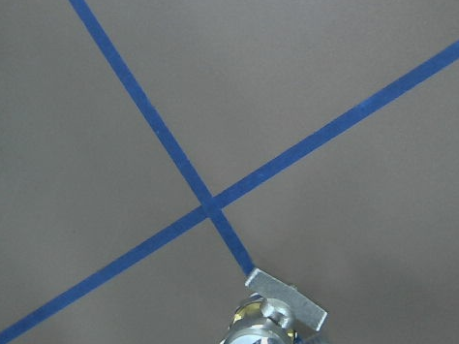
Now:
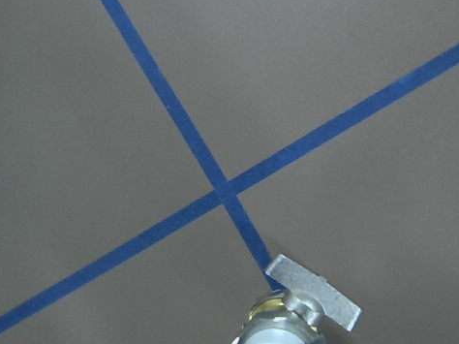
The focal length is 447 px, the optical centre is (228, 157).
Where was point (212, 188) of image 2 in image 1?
[199, 203]
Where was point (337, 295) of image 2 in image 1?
[306, 301]
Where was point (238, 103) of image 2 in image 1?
[220, 127]
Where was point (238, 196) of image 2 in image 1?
[223, 210]
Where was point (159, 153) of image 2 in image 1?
[151, 174]
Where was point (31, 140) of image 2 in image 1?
[37, 164]
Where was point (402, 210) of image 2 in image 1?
[367, 220]
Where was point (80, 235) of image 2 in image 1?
[85, 248]
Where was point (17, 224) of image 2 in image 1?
[29, 239]
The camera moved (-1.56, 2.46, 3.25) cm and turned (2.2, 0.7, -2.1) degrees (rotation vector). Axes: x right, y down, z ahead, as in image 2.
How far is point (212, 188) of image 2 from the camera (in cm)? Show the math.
In image 1: (199, 203)
Lens distortion: small
Corrected for the turn = (199, 203) rotated by (-2.2, -0.7, 2.1) degrees = (191, 219)
Shift in y = 219 - 188 = 31 px
Pixels from centre = 219 - 157 = 62 px
Depth = (focal length * move down - pixels from centre * move ahead) / shift = (447 * 2.46 - 62 * 3.25) / 31 = (1099.62 - 201.5) / 31 = 898.12 / 31 = 29.0 cm
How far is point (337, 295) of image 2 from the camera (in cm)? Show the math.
In image 1: (306, 301)
Lens distortion: small
Corrected for the turn = (306, 301) rotated by (-2.2, -0.7, 2.1) degrees = (296, 323)
Shift in x = 296 - 337 = -41 px
Pixels from centre = 296 - 228 = 68 px
Depth = (focal length * move right - pixels from centre * move ahead) / shift = (447 * (-1.56) - 68 * 3.25) / (-41) = (-697.32 - 221) / (-41) = -918.32 / (-41) = 22.4 cm
